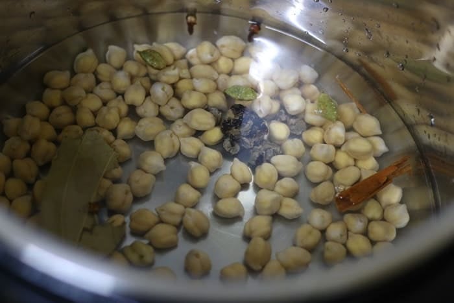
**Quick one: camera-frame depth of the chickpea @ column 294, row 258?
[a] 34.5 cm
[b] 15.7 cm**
[a]

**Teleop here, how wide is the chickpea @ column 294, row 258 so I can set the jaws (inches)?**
0.4 in

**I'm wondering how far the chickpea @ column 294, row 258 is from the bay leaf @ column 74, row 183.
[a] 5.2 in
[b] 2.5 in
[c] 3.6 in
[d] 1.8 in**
[c]

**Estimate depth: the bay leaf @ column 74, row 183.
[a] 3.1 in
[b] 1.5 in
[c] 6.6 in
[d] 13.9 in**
[d]

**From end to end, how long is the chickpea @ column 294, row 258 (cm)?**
1.4 cm

